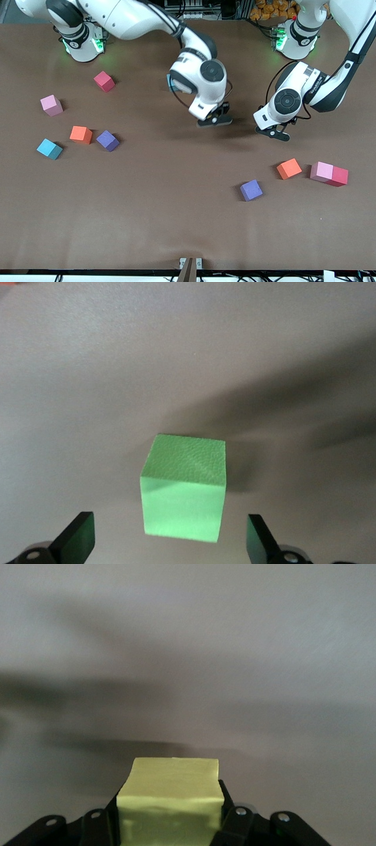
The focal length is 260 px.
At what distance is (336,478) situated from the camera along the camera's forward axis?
0.768 ft

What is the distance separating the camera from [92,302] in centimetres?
18.7

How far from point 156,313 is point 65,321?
71mm

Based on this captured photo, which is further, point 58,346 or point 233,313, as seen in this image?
point 58,346

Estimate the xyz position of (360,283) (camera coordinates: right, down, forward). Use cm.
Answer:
(11.0, -8.9, 16.6)

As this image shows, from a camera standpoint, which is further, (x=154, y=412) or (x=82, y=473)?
(x=82, y=473)

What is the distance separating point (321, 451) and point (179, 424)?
125 mm

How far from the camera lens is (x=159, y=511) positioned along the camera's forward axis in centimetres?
19.5

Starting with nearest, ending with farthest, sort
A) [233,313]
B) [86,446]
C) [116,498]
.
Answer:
1. [233,313]
2. [86,446]
3. [116,498]

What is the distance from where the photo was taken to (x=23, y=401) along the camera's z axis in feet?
0.756

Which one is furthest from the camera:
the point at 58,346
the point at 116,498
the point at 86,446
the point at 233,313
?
the point at 116,498

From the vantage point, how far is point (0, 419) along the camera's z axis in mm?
242

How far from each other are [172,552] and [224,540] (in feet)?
0.217

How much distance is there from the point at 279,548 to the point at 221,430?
12.0 centimetres

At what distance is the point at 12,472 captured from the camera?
10.70 inches

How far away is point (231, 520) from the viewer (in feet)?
0.891

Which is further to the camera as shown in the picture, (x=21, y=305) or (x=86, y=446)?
(x=86, y=446)

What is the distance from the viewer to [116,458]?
24.9 cm

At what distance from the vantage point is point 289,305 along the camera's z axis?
17.6cm

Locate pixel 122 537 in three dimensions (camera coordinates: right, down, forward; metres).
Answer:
(-0.077, 0.136, 0.303)

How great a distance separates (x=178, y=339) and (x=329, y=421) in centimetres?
13.8

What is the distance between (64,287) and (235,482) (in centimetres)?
21.3

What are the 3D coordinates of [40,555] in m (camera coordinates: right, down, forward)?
(-0.060, 0.054, 0.103)
